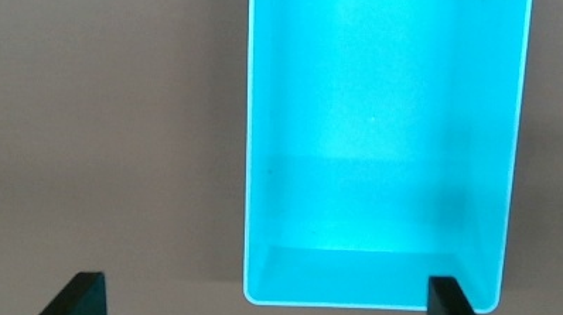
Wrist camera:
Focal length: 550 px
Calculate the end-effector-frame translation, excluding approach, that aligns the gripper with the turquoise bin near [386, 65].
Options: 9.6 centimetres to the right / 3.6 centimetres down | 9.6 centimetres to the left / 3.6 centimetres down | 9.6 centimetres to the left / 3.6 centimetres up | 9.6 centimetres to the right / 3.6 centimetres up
9.6 centimetres to the right / 3.6 centimetres up

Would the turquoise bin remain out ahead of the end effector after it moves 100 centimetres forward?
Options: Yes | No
No

